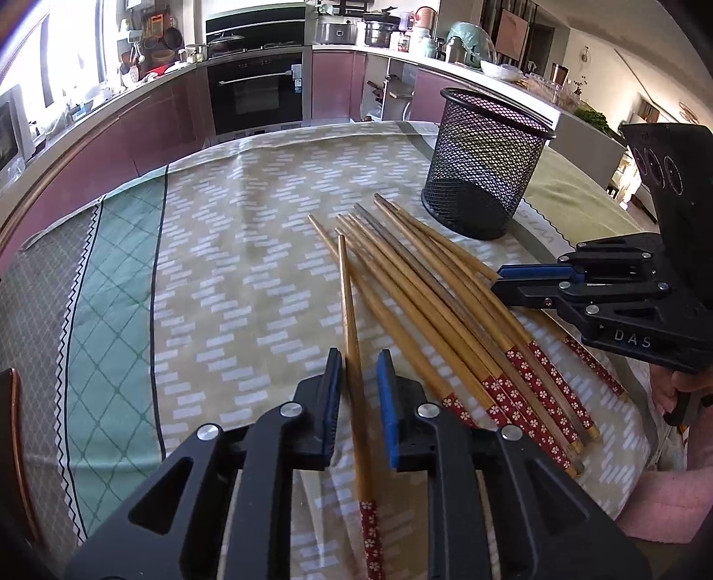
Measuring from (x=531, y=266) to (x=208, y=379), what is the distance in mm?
194

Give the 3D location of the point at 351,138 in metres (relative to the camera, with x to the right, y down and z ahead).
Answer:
(-0.007, -0.164, 0.269)

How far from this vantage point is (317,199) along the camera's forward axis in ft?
0.678

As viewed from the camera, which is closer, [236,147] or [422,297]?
[422,297]

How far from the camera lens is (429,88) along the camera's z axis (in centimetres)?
97.4

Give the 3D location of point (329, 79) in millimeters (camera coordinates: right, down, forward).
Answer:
(-229, -1707, 1749)

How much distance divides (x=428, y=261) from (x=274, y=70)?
226.4 centimetres

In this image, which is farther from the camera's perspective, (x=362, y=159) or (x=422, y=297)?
(x=362, y=159)

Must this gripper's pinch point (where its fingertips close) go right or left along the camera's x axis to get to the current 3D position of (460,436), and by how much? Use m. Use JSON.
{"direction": "right", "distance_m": 0.029}

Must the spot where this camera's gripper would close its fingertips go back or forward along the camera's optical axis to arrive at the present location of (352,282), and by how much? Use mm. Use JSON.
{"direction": "forward", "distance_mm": 28}

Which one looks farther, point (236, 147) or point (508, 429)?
point (236, 147)

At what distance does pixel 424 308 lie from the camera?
0.481ft

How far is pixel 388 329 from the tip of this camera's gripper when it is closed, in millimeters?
23

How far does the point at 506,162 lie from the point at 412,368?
141 millimetres

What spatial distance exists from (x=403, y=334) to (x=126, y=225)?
0.246 m

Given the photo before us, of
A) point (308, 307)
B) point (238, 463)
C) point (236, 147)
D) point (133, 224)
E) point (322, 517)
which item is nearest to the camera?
point (238, 463)

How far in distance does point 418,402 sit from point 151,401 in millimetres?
128

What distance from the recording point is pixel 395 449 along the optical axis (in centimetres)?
6.7

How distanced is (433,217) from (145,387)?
0.740 feet

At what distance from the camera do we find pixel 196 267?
6.13 inches

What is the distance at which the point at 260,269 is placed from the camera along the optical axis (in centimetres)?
15.9

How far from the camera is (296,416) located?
2.88 inches

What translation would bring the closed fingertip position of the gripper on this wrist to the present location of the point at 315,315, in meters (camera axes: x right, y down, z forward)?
(-0.022, -0.021, 0.013)

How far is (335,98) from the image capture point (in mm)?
1918

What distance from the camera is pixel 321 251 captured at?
17.2cm

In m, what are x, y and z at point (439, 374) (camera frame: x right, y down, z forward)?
(0.040, 0.042, 0.126)

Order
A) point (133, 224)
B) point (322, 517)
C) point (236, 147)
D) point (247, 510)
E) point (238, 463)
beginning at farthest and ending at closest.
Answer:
point (236, 147) → point (133, 224) → point (322, 517) → point (238, 463) → point (247, 510)
